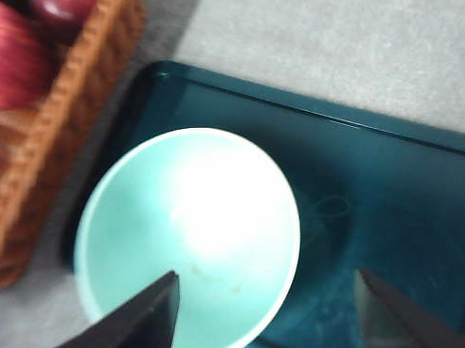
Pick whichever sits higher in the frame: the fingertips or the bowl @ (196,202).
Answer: The bowl @ (196,202)
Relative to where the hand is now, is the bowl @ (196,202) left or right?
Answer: Left
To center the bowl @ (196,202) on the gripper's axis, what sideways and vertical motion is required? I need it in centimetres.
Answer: 4.5 centimetres left, then 3.8 centimetres down
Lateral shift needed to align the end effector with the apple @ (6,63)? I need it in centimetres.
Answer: 16.8 centimetres left
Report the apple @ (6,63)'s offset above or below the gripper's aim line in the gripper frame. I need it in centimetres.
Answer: 4.4 centimetres up
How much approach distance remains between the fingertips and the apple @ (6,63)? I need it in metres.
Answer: 0.181 metres
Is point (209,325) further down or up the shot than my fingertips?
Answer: Down
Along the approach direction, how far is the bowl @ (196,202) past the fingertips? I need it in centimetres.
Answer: 14.2 centimetres
